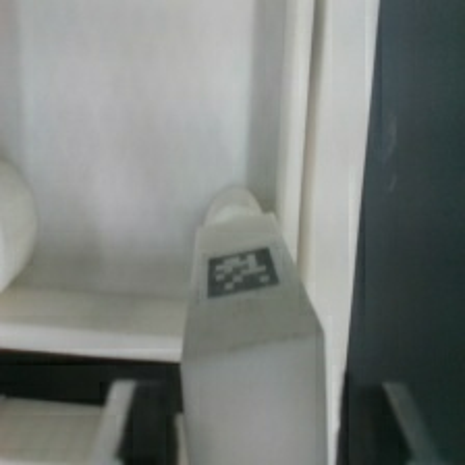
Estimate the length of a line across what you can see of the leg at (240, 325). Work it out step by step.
Physical size: about 2.8 cm
Endpoints: (185, 325), (318, 325)
Size in the image = 318 - 185 = 133 px
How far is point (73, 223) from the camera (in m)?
0.160
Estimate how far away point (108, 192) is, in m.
0.158
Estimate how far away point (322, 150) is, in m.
0.132
